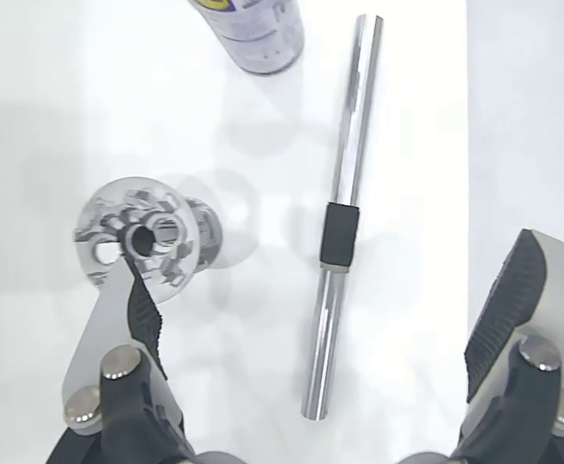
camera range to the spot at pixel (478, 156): 28.5 inches
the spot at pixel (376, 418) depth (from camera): 8.6 inches
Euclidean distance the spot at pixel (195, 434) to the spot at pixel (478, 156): 28.2 inches
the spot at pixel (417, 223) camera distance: 8.3 inches
